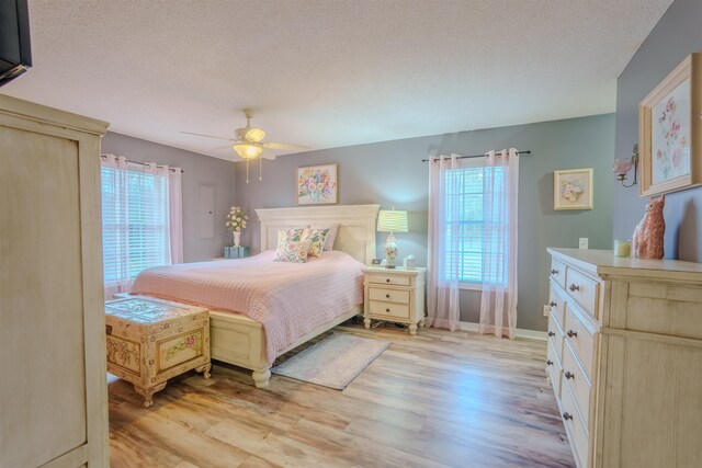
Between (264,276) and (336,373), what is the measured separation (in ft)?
3.32

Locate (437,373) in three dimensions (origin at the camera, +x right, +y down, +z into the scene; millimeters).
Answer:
(713, 1154, 2580)

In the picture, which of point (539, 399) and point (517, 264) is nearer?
point (539, 399)

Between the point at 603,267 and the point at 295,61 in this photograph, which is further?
the point at 295,61

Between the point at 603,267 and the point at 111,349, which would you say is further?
the point at 111,349

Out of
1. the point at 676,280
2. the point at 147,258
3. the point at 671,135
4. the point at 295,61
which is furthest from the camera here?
the point at 147,258

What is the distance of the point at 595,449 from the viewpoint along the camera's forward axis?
1.14 meters

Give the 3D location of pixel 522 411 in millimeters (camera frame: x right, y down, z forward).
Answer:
(1130, 1170, 2051)

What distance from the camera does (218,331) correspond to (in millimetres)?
2482

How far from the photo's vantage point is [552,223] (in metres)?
3.30

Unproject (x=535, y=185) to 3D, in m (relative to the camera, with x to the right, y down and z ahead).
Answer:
(1.99, -0.52, 3.36)

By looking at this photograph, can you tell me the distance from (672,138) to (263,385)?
2.89m

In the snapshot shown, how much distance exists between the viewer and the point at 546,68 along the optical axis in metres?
2.23

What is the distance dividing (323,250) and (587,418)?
315 centimetres

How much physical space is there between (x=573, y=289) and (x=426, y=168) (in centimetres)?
256

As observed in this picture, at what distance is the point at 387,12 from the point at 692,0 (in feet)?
4.58

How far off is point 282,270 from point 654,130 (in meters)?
2.91

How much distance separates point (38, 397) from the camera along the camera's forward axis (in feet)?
2.06

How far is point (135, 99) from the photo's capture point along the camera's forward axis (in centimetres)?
276

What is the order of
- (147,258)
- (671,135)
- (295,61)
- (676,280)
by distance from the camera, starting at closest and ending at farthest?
(676,280)
(671,135)
(295,61)
(147,258)

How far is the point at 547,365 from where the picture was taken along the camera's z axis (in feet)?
7.72

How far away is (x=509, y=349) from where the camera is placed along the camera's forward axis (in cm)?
309

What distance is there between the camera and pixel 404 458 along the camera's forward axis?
1645 millimetres
